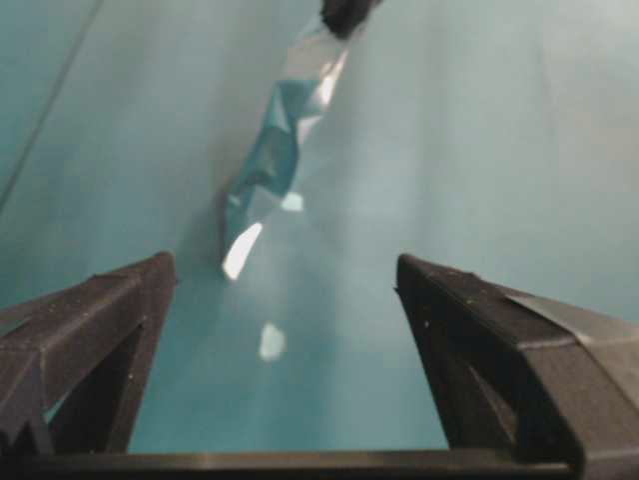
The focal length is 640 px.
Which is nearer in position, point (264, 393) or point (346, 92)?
point (264, 393)

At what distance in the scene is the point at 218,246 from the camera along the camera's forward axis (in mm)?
345

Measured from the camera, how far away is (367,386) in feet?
1.040

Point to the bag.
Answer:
(275, 166)

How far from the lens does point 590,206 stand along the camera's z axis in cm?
42.6

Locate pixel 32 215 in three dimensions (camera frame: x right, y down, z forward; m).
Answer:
(-0.143, -0.011, 0.328)

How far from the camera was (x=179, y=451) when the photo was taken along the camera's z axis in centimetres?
28.1

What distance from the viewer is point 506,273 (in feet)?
1.237

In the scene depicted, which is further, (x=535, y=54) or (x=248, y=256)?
(x=535, y=54)

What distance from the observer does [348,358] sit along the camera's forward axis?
1.061 ft

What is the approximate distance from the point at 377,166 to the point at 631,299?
0.175 meters

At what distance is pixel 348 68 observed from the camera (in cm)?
45.1

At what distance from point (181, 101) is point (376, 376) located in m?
0.206

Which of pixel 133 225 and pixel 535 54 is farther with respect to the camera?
pixel 535 54

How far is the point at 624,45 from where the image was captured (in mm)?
558

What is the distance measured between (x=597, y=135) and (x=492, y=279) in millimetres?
179

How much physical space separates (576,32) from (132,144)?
403 millimetres

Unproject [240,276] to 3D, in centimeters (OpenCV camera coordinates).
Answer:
(-3.6, 2.1, 33.6)
